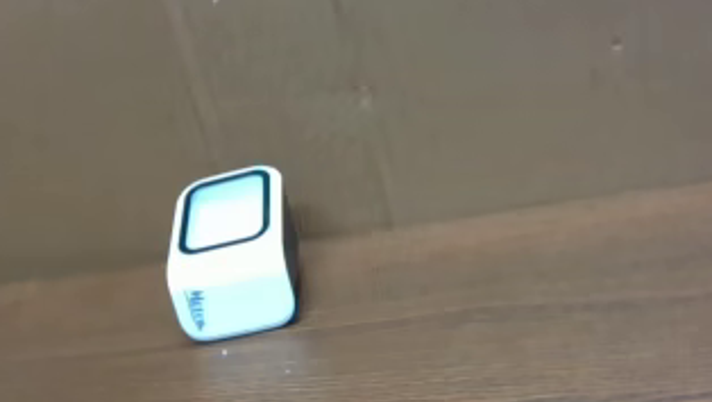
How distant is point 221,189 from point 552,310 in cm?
26.8

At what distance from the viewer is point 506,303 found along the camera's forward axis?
0.489 m

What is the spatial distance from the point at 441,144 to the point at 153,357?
0.942 feet

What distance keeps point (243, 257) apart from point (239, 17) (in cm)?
21.3

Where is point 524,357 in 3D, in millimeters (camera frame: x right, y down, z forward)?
(97, 91, 430)

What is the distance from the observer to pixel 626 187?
1.972 ft

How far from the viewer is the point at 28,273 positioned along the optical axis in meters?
0.774

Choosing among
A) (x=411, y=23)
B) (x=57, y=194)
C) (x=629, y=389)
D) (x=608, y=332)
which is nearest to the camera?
(x=629, y=389)

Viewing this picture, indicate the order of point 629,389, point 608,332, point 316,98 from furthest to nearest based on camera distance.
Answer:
point 316,98 → point 608,332 → point 629,389

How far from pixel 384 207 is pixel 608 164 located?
0.603 feet

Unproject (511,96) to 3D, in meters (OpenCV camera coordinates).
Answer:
(0.118, -0.079, 0.593)

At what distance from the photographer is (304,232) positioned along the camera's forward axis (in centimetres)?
68.0

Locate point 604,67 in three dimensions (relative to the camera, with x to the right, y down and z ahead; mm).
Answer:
(181, -97, 571)

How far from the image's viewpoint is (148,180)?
0.694 meters

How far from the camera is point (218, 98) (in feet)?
2.120

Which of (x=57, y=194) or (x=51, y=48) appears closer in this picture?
(x=51, y=48)

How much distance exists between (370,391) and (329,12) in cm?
30.9

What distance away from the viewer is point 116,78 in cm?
65.9

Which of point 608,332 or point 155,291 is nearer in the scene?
point 608,332

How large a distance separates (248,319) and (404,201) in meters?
0.190

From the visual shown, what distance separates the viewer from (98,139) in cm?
68.8

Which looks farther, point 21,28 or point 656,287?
point 21,28

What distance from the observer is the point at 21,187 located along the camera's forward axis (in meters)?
0.732
